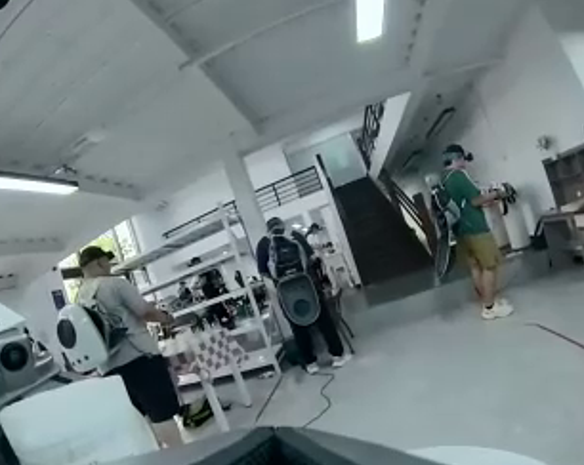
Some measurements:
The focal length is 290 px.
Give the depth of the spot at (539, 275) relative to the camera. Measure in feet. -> 9.2ft from the camera.
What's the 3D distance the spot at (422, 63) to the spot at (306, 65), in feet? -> Best guess: 4.2ft.
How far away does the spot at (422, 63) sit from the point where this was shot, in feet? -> About 9.5ft.
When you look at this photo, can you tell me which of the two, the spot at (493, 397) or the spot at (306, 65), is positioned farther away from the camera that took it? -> The spot at (306, 65) sits farther back.
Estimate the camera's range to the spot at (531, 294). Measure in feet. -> Around 8.0ft.
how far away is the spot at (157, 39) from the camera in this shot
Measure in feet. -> It's about 5.4ft away.
